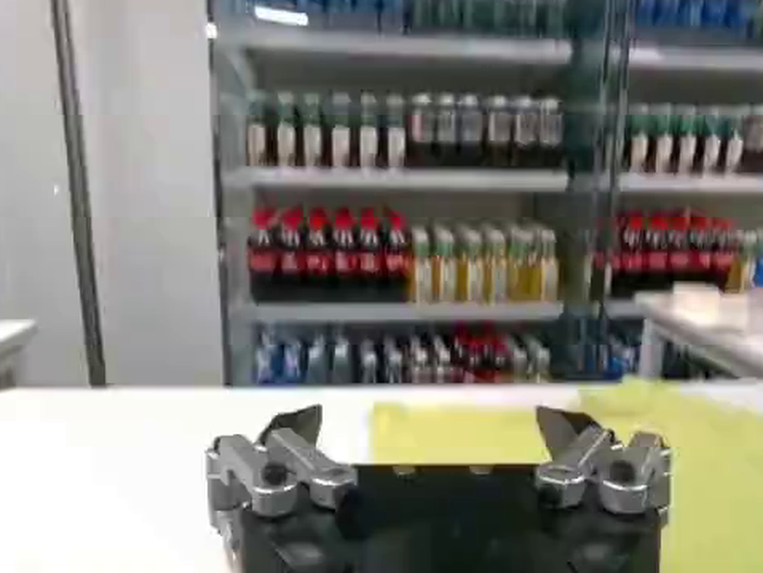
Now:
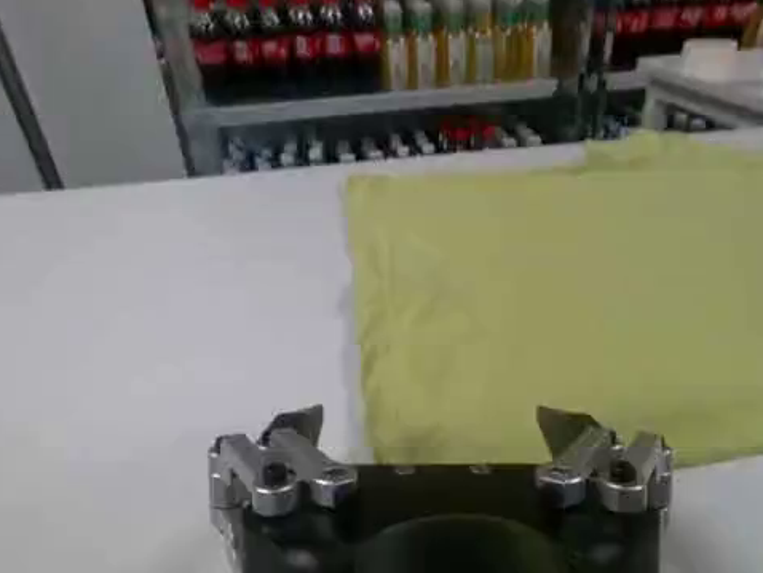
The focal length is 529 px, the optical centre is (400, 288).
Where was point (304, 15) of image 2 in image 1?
[345, 236]
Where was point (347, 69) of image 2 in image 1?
[378, 282]
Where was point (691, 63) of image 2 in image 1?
[681, 303]
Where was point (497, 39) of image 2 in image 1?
[510, 267]
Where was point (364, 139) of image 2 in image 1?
[386, 340]
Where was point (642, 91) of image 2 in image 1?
[640, 320]
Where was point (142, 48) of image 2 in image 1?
[202, 243]
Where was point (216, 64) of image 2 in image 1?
[265, 271]
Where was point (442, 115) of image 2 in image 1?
[459, 324]
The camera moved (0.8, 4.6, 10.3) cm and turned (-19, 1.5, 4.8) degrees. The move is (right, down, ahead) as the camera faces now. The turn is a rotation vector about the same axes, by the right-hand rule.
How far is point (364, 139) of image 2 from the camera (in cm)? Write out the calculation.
Match in image 1: (386, 340)
Lens distortion: small
Without the rotation = (386, 340) rotated by (19, -1.5, -4.8) degrees = (369, 164)
Shift in y = 164 − 139 = 25 px
Pixels from centre = 164 − 288 = -124 px
Depth = (focal length × move down − pixels from centre × move ahead) ÷ shift = (529 × 4.6 − (-124) × 10.3) ÷ 25 = (2433.4 − (-1277.2)) ÷ 25 = 3710.6 ÷ 25 = 148.4 cm
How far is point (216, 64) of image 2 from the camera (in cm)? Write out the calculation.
Match in image 1: (265, 271)
Lens distortion: small
Without the rotation = (265, 271) rotated by (19, -1.5, -4.8) degrees = (232, 99)
Shift in y = 99 − 64 = 35 px
Pixels from centre = 99 − 288 = -189 px
Depth = (focal length × move down − pixels from centre × move ahead) ÷ shift = (529 × 4.6 − (-189) × 10.3) ÷ 35 = (2433.4 − (-1946.7)) ÷ 35 = 4380.1 ÷ 35 = 125.1 cm
